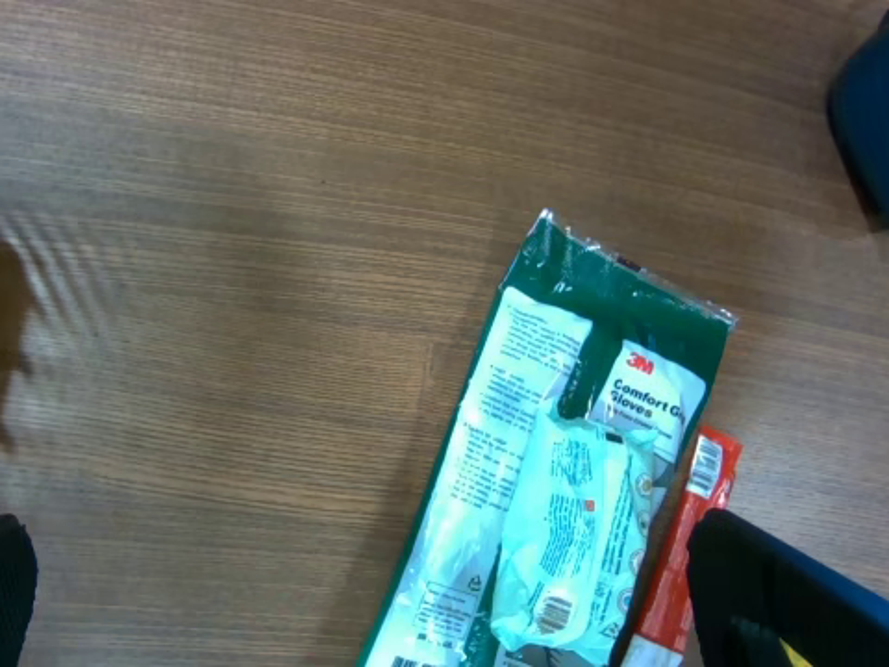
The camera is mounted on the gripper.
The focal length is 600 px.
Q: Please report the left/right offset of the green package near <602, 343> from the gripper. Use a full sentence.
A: The side-to-side move that centers the gripper on the green package near <602, 343> is 123 mm to the right.
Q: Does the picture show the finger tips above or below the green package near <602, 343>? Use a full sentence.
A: In the picture, the finger tips are below the green package near <602, 343>.
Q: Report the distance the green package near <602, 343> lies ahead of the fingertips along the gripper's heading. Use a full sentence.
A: The fingertips would draw even with the green package near <602, 343> after a forward move of 220 mm.
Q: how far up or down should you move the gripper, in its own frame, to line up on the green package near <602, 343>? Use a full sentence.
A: The up/down move of the end effector in its own frame that lines it up with the green package near <602, 343> is 75 mm down.
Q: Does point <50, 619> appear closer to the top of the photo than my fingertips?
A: No.
